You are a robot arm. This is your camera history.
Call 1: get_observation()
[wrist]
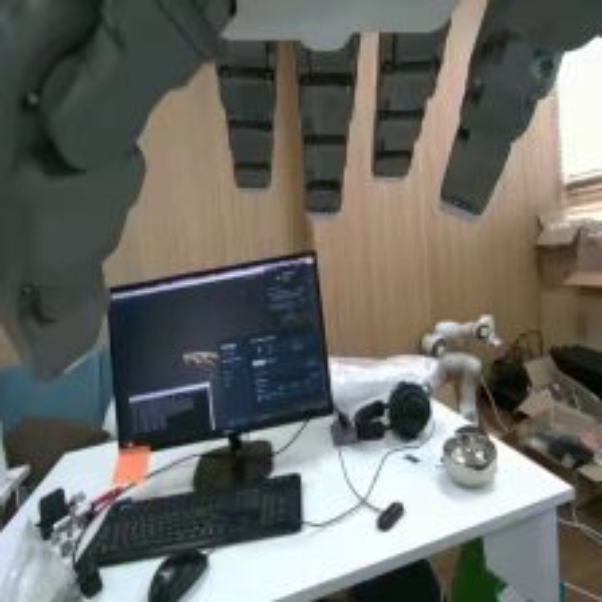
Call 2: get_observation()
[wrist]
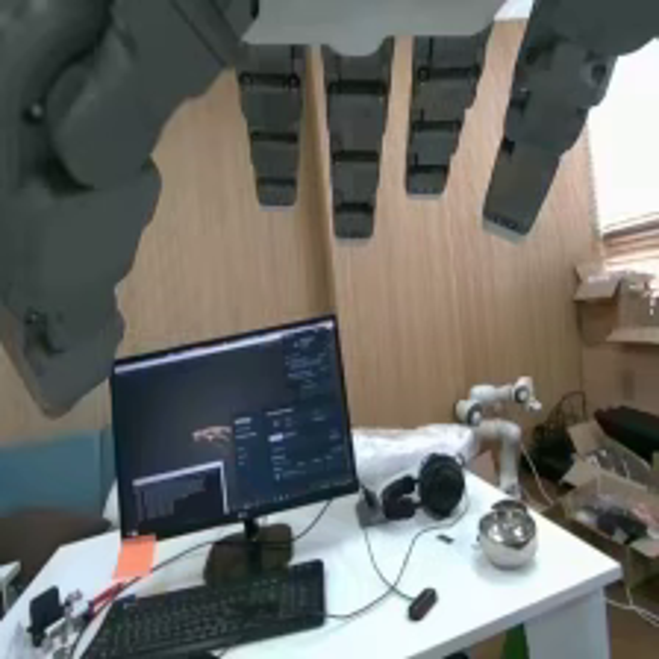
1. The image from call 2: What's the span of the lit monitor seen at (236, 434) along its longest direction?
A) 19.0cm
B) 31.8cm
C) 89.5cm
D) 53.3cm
D
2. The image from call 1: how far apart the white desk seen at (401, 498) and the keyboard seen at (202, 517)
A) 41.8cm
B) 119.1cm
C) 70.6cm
A
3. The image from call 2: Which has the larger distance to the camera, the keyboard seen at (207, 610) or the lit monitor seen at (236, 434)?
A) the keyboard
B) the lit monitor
B
